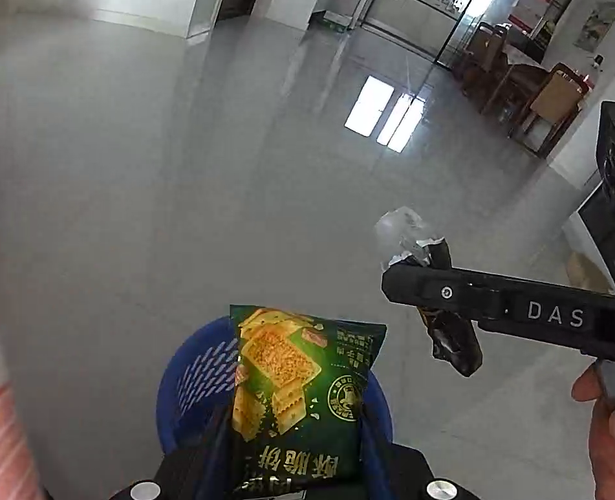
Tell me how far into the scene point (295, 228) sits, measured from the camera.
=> ~101.8 centimetres.
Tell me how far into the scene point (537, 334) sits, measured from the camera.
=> ~10.6 centimetres.
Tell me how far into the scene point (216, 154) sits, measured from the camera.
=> ~114.1 centimetres.
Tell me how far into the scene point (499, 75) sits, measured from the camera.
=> ~318.2 centimetres.
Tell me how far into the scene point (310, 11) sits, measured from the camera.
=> ~298.1 centimetres.
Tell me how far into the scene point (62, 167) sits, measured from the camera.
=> ~87.9 centimetres.
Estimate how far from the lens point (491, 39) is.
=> ~345.4 centimetres.
